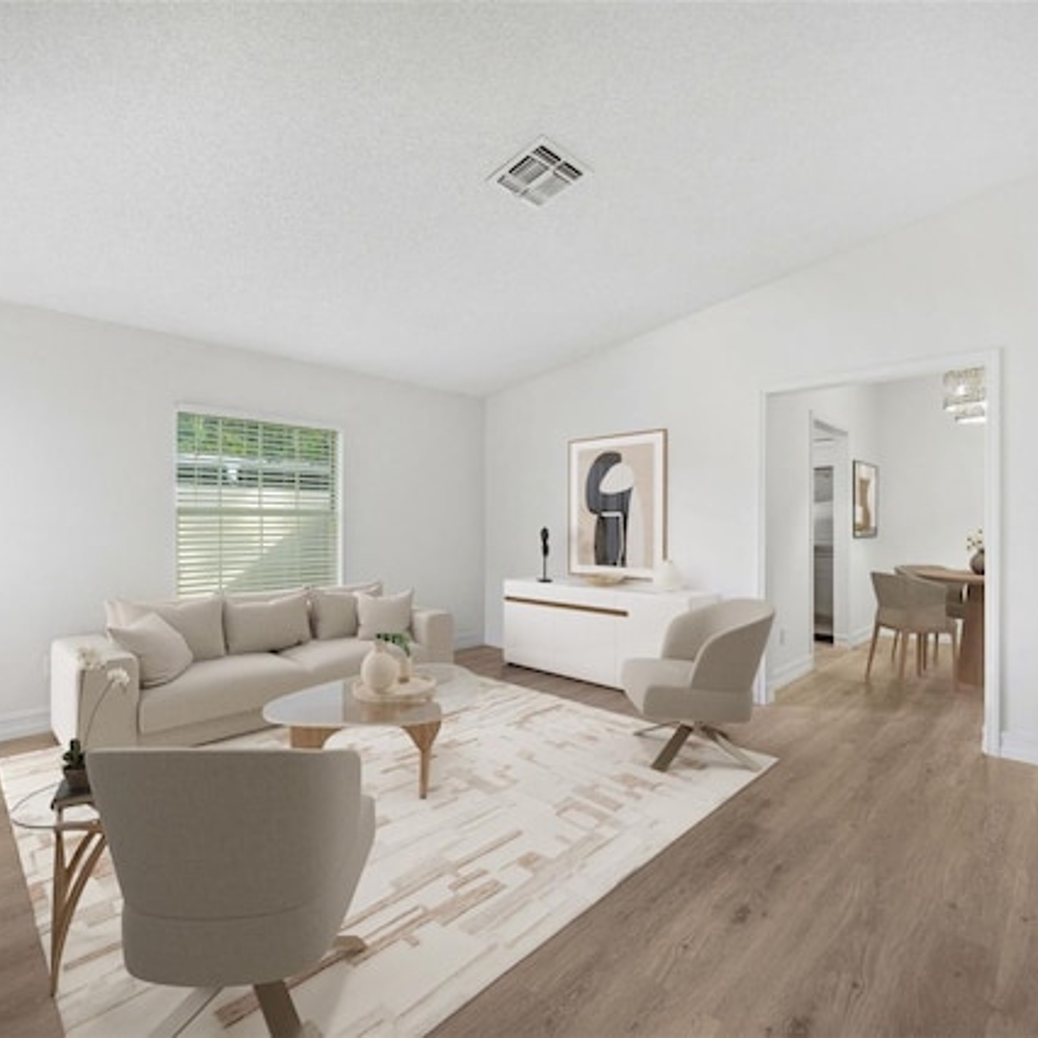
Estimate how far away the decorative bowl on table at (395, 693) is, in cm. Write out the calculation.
Edges: (352, 695), (437, 687)
Physical size ≈ 39.3 cm
Apparent size = √((437 − 352)² + (695 − 687)²) = 85 px
Focal length ≈ 610 px
Depth = focal length × physical size / apparent size = 610 × 39.3 / 85 = 282.0 cm
